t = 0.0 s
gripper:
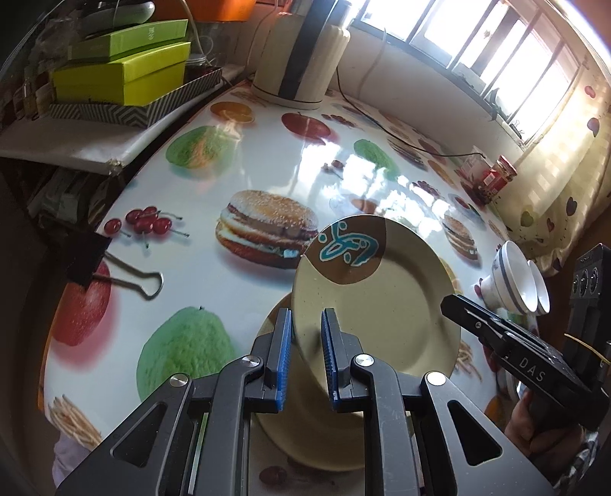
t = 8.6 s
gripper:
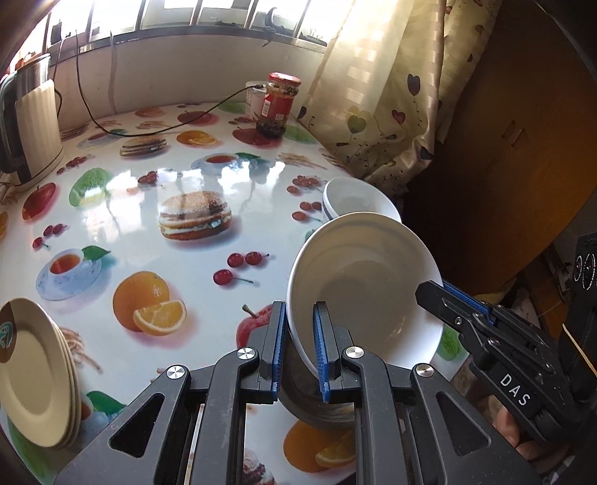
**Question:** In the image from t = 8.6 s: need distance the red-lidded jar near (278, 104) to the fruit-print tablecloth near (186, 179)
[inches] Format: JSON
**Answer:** {"value_in": 9.2}

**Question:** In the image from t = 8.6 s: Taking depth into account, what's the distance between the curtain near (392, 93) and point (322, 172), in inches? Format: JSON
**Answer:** {"value_in": 16.0}

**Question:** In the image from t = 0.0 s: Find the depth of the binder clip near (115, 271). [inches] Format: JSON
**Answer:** {"value_in": 5.6}

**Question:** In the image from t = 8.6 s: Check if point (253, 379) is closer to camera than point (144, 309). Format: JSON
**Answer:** {"value": true}

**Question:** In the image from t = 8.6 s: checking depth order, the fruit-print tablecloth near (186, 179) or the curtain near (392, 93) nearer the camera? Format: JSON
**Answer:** {"value": "fruit-print tablecloth"}

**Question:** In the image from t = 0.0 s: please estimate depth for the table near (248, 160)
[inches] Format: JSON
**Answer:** {"value_in": 9.8}

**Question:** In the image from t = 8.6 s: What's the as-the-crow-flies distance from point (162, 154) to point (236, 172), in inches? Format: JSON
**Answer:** {"value_in": 5.5}

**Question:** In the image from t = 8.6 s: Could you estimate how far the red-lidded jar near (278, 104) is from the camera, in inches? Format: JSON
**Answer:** {"value_in": 15.0}

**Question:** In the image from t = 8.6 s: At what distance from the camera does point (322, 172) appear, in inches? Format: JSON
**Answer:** {"value_in": 16.0}

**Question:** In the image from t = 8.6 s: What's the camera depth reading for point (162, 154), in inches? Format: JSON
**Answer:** {"value_in": 12.4}

